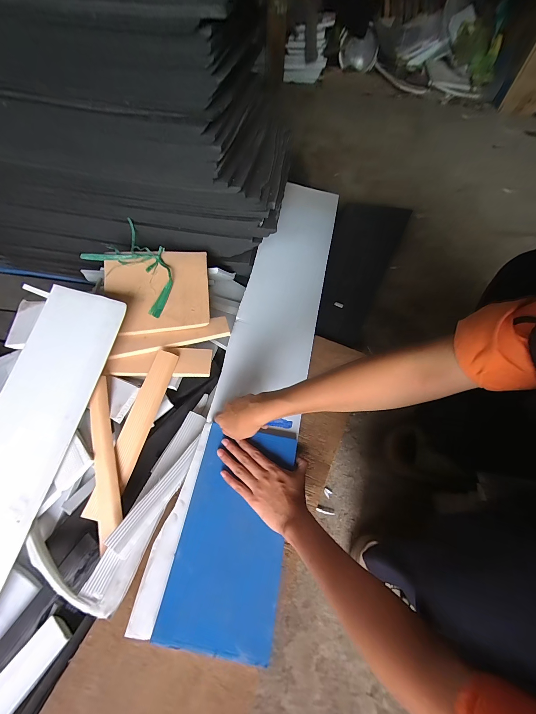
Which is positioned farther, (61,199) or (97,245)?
(97,245)

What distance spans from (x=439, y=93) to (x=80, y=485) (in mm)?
2728

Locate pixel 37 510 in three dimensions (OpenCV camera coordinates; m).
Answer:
(-0.341, 0.228, 0.418)

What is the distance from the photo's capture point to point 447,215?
1045 millimetres

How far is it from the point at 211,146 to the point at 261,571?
63.4 cm

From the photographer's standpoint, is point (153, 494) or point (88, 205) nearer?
point (153, 494)

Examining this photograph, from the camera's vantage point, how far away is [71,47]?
14.65 inches

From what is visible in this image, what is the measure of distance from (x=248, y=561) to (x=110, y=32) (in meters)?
0.723

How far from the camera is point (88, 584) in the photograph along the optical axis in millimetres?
375

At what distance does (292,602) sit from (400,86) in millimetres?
2433

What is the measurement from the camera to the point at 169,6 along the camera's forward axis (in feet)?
1.089

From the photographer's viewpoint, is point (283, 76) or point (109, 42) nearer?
point (109, 42)

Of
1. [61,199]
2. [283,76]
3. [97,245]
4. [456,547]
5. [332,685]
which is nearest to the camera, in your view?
[332,685]

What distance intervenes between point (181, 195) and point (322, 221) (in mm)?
380

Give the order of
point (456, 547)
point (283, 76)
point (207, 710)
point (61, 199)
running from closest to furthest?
point (207, 710) < point (456, 547) < point (61, 199) < point (283, 76)

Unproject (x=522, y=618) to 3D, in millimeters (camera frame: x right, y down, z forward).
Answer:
(351, 361, 390)

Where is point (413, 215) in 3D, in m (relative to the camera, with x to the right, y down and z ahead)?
(0.504, -0.492, 0.981)

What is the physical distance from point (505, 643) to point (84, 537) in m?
0.605

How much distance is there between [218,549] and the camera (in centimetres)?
41.3

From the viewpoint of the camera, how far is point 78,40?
1.198 ft

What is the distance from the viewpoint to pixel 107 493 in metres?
0.435

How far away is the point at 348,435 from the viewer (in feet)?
1.948

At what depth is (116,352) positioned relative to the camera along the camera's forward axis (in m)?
0.508
